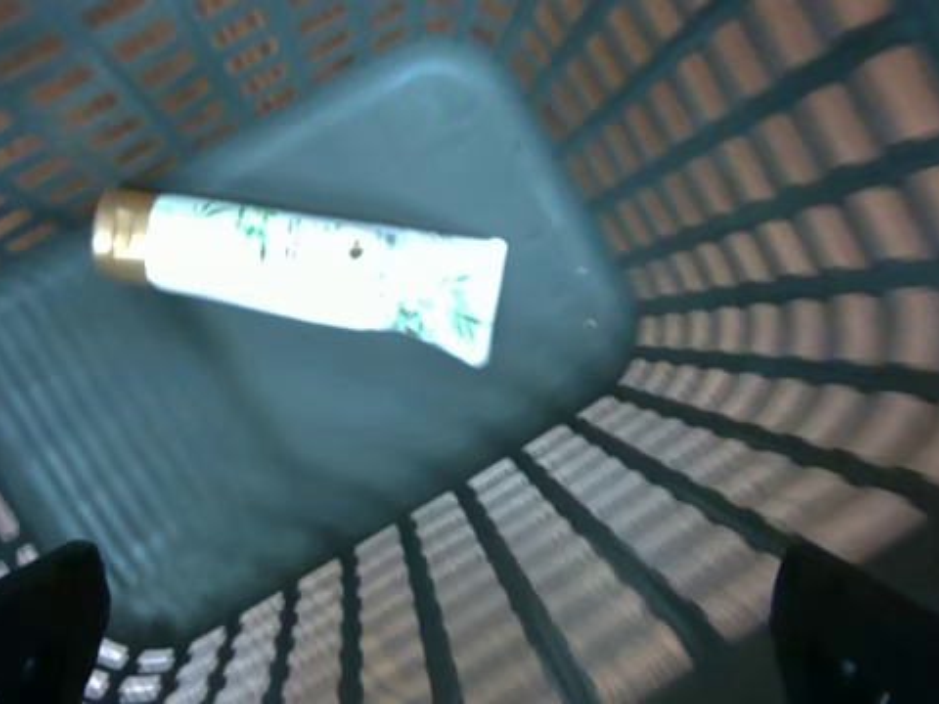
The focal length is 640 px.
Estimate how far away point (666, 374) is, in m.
0.321
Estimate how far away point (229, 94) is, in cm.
31.1
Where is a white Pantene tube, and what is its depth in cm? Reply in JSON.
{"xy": [351, 274], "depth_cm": 33.4}
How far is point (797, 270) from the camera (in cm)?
24.3
